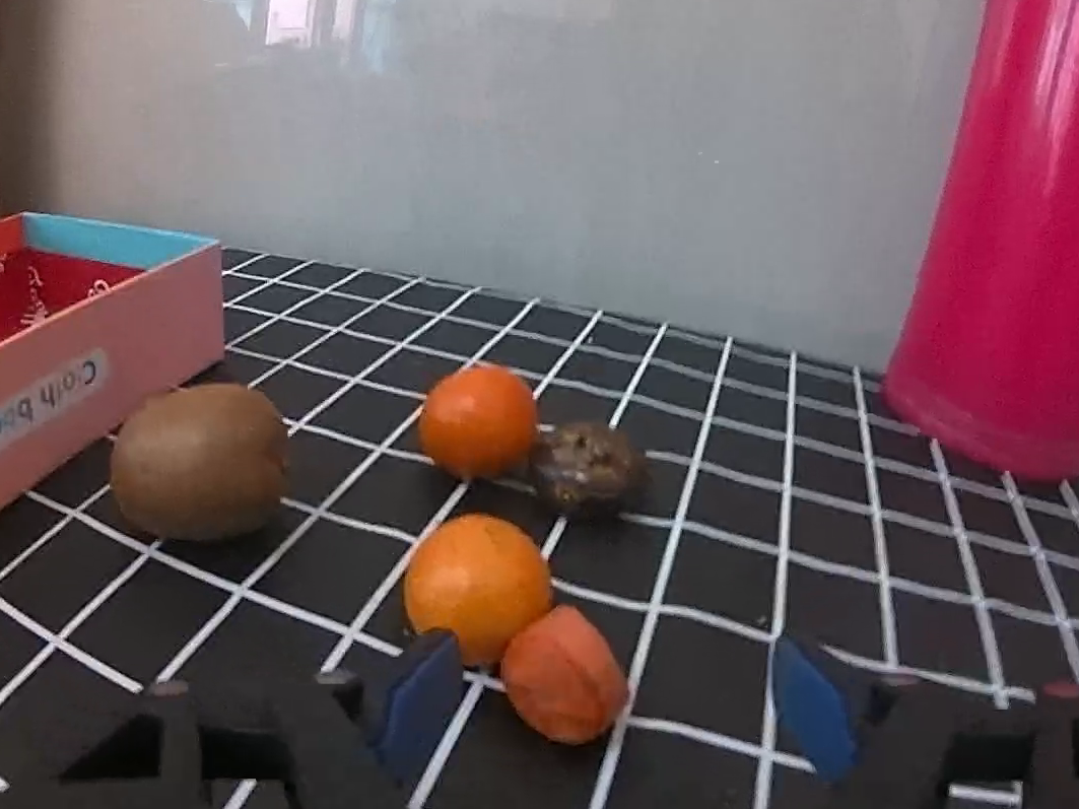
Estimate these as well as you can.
If the camera photo were rotated 180 degrees, which side of the small orange @ (476, 427) would the tall pink thermos jug @ (1057, 221) appear on: right or left?
Answer: left
Imagine showing someone this image flipped left-to-right; which object would they see farther right, the small orange @ (476, 427) or the tall pink thermos jug @ (1057, 221)?
Answer: the small orange
Looking from the bottom of the picture upward, is the small orange @ (476, 427) seen later than the tall pink thermos jug @ (1057, 221)?
Answer: no
